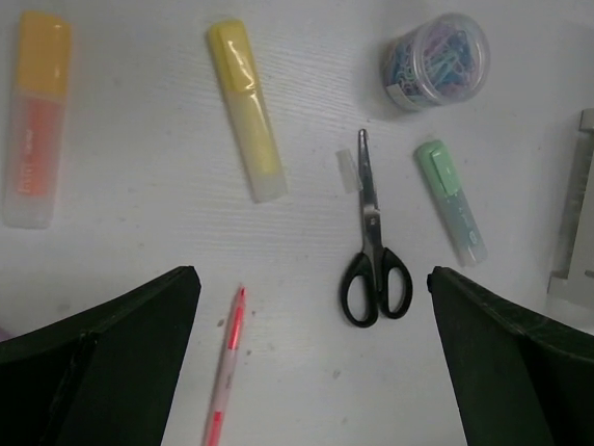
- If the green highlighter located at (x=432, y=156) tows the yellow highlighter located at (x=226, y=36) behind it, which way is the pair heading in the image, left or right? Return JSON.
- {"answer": "right"}
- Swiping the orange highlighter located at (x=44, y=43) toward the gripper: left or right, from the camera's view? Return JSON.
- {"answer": "right"}
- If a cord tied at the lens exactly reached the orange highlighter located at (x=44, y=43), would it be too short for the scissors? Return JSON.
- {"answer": "yes"}
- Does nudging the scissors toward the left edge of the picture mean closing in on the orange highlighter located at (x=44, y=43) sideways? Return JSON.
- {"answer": "yes"}
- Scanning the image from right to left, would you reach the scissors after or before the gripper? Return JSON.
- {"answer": "before"}
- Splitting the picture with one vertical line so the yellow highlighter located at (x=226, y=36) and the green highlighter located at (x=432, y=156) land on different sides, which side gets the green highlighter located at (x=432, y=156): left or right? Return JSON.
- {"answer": "right"}
